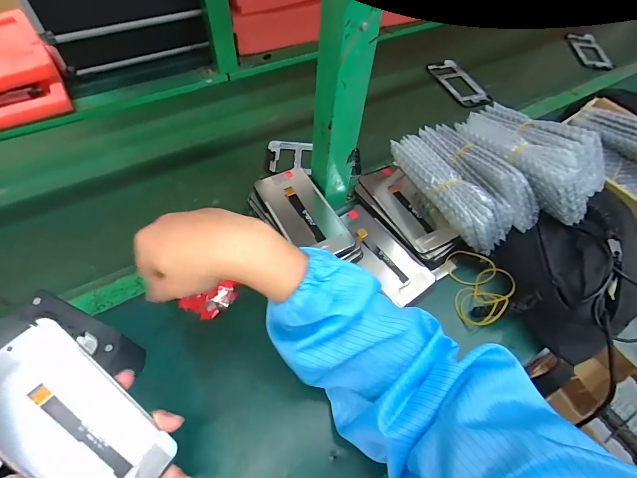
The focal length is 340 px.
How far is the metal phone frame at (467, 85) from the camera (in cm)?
72.9
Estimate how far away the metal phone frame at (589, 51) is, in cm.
82.7
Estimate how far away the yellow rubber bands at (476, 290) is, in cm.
44.1
